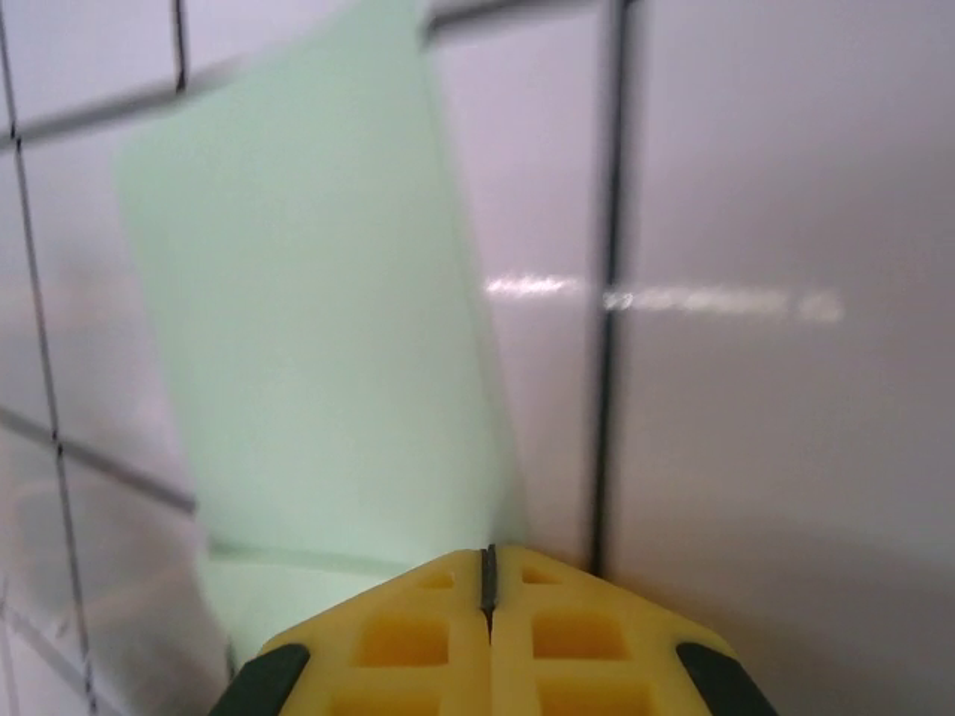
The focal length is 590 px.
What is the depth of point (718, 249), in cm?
6.9
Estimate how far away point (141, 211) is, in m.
0.145
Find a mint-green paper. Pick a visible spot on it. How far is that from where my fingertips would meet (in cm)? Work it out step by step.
Where the fingertips would meet: at (490, 581), depth ≈ 9.3 cm
Mint-green paper: at (293, 212), depth ≈ 11.2 cm
Ahead = object depth - fingertip depth = 11.2 - 9.3 = 1.9 cm
Right of the fingertips ≈ -3.7 cm
Down from the fingertips ≈ -6.3 cm
Straight-line distance = √(ahead² + right² + down²) = √(1.9² + (-3.7)² + (-6.3)²) = 7.5 cm
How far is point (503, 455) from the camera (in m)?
0.092
